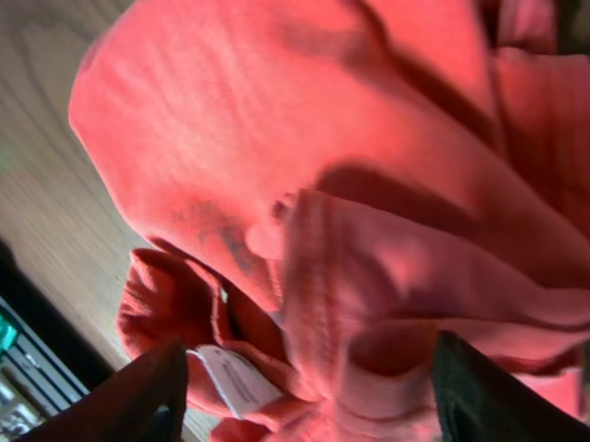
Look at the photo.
the small white label camera range = 15.4 centimetres
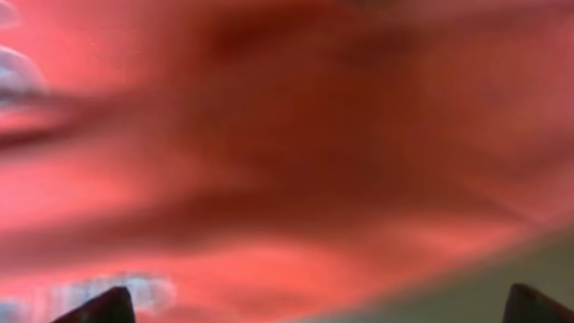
the T-shirt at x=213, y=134 camera range = 17.2 centimetres
